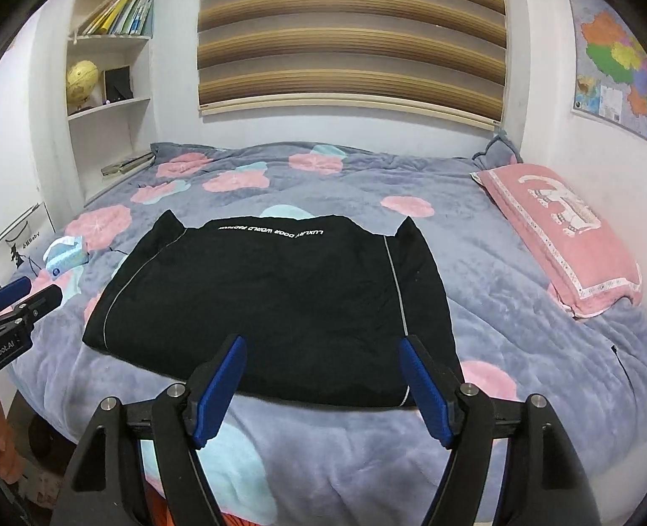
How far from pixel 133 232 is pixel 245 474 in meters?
0.74

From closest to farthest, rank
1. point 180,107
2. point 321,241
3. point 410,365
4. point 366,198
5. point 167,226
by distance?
point 410,365, point 321,241, point 167,226, point 366,198, point 180,107

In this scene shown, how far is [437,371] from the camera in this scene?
0.08 m

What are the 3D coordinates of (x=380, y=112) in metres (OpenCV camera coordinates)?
(0.251, -0.668, 0.979)

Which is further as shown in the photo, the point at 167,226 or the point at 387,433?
the point at 167,226

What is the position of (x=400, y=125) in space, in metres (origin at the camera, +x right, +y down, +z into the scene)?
(0.346, -0.619, 1.002)

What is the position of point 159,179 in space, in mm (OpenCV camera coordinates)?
(-741, -387, 952)

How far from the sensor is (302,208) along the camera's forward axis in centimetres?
70.4

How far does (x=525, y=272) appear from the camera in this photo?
0.47 metres

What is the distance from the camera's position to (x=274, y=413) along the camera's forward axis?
10.18 inches

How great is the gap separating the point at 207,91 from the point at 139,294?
1.12 meters

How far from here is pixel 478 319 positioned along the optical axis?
367 millimetres

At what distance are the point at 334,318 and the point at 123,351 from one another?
307 millimetres

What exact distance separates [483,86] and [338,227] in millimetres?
1094

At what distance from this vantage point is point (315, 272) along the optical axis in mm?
339

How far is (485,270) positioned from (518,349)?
0.21m

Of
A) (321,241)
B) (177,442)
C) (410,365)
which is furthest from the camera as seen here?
(321,241)

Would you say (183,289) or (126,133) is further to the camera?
(126,133)

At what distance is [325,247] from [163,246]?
0.33 meters

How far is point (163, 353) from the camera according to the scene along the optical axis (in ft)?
0.88

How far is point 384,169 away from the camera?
3.102ft

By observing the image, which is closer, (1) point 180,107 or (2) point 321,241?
(2) point 321,241

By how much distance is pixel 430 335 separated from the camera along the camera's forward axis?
27.0 centimetres
